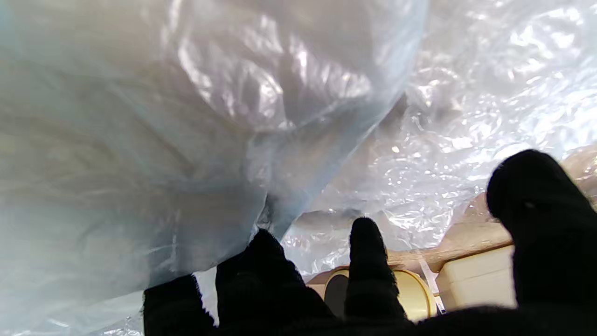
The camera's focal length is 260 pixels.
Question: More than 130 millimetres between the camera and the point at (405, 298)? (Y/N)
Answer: Y

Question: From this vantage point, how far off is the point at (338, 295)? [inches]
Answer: Approx. 11.9 inches

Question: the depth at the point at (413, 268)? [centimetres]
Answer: Approx. 41.3 centimetres

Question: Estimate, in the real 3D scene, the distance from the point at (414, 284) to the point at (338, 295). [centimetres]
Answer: Approx. 10.9 centimetres

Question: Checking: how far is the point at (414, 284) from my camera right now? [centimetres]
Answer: Approx. 33.3 centimetres

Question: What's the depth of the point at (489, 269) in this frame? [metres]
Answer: Approx. 0.413 metres

